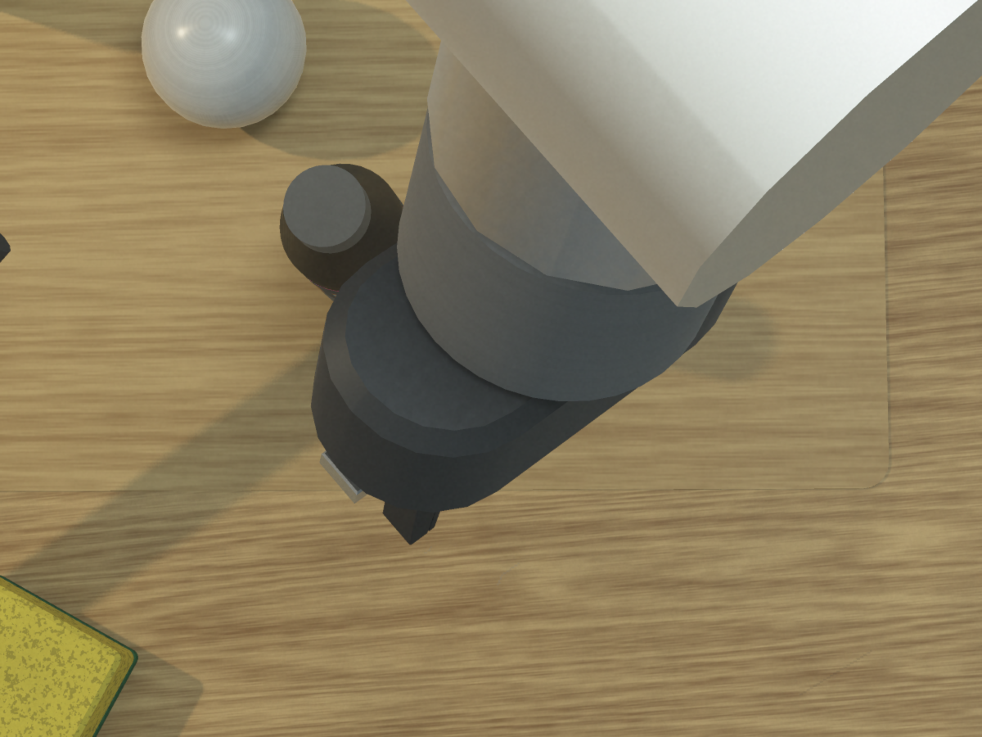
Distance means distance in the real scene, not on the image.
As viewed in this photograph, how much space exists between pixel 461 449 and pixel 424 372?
0.019 m

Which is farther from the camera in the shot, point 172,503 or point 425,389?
point 172,503

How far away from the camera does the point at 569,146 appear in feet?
1.121

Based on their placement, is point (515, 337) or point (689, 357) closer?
point (515, 337)

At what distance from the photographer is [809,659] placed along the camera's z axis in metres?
0.827

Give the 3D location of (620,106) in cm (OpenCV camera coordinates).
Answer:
(2.0, -4.1, 32.5)

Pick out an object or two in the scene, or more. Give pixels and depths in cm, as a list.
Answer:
- bottle (337, 222): 74.4 cm

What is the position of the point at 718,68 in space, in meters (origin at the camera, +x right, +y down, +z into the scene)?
(0.034, -0.045, 0.313)

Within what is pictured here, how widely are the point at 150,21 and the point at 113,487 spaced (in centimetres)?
19.2

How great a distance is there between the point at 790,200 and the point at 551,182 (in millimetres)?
53

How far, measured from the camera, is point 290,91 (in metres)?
0.843

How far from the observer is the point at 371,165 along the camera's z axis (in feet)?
2.846

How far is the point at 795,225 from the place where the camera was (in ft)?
1.227

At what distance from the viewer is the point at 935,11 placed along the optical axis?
0.305 metres

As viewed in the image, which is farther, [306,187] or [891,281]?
[891,281]

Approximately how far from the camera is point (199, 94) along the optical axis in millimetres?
822

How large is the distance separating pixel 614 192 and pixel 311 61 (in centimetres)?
55.5

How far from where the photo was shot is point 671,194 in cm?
32.6
